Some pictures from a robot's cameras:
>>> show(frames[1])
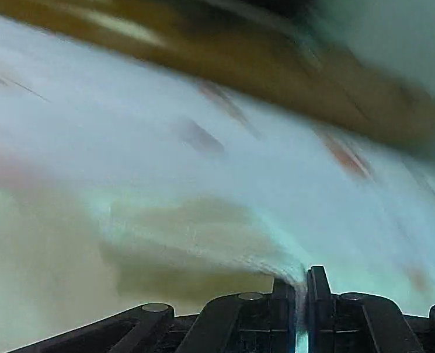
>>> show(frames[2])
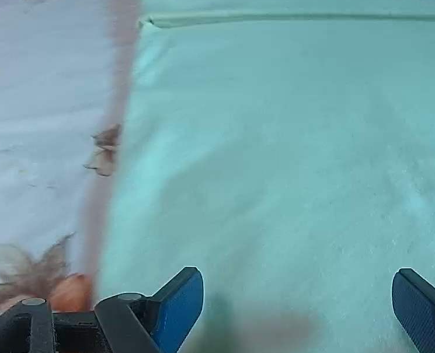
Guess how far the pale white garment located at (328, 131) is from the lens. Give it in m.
0.265
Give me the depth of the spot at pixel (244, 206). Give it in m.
0.222
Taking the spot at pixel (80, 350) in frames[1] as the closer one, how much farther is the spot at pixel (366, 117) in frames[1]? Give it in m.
0.727
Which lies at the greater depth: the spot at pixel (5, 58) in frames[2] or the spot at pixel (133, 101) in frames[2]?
spot at pixel (5, 58) in frames[2]
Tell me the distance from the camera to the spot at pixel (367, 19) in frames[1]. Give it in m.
1.033
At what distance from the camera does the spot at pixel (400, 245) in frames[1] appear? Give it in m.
0.355
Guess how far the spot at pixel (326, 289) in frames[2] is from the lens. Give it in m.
0.180
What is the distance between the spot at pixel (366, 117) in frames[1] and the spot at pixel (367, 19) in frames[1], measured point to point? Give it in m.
0.385
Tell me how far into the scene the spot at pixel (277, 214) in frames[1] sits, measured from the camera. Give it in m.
0.329
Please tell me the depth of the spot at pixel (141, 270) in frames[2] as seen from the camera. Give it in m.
0.198
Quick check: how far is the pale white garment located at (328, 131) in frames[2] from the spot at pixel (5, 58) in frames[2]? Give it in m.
0.344
